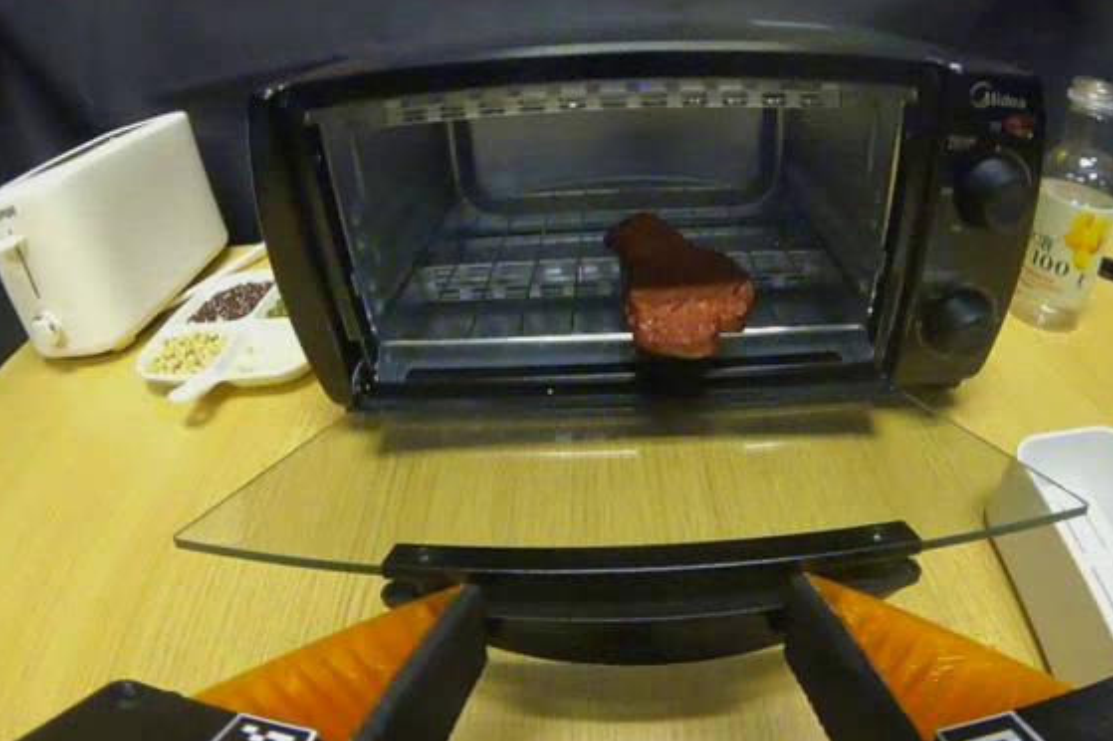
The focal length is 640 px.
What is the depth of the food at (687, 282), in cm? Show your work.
Real size ≈ 6.2 cm
Edges: (622, 297), (743, 270)
Size in pixels = √((743 - 622)² + (297 - 270)²) = 124 px
Depth = focal length × real size / size in pixels = 640 × 6.2 / 124 = 32.0 cm
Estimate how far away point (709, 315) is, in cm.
28.7
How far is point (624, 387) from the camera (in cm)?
30.2
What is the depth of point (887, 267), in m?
0.273
